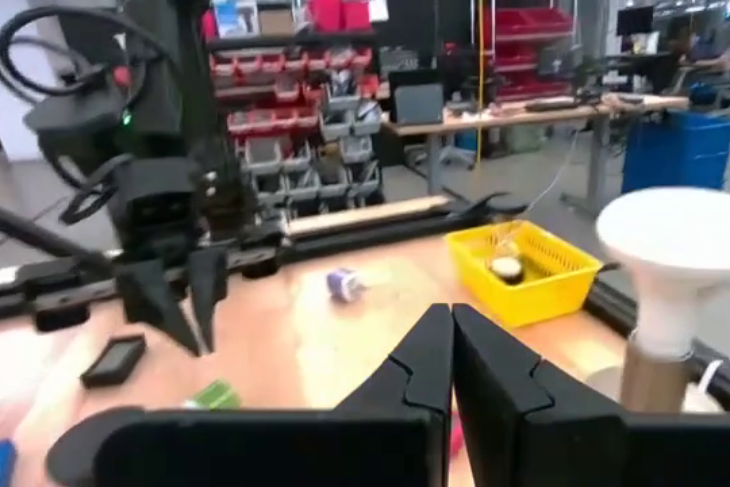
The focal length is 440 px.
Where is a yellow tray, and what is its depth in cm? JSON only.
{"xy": [534, 298], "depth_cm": 44.0}
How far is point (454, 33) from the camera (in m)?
4.005
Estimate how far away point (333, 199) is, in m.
2.295
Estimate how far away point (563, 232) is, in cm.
269.5
